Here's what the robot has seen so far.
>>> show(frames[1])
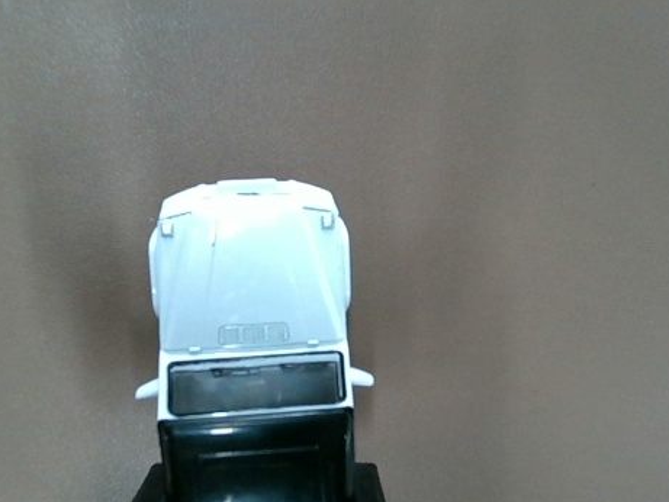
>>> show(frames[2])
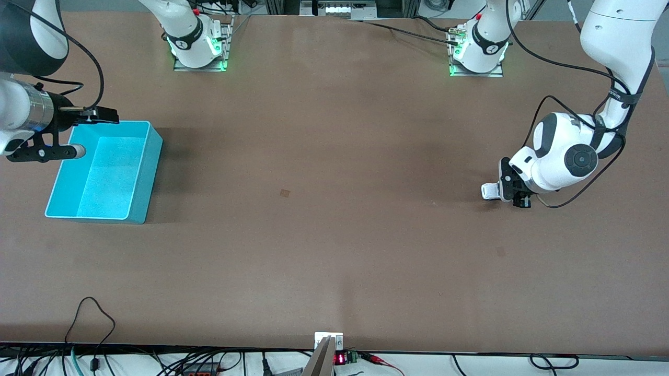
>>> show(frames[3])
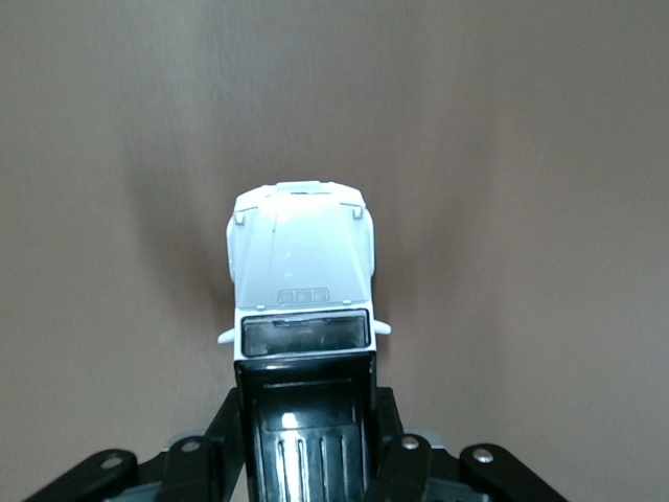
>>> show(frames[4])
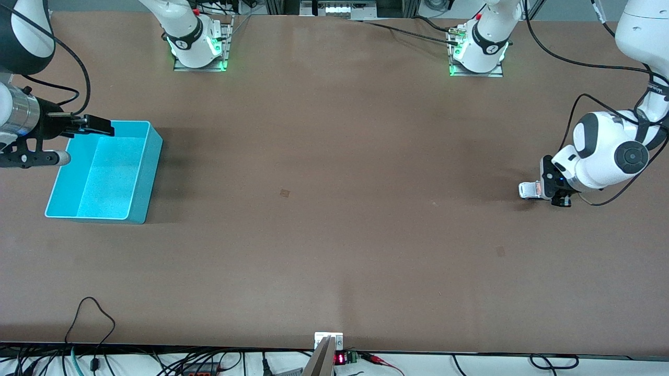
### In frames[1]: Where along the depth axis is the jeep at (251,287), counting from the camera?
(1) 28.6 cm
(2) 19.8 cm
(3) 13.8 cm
3

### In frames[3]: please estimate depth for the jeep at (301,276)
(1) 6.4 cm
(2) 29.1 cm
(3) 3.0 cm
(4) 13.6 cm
4

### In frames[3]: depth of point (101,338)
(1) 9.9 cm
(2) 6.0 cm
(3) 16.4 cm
3

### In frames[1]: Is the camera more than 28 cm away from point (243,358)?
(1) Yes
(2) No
2

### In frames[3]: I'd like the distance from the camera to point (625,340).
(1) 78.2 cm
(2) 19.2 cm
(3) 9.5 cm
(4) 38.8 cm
2

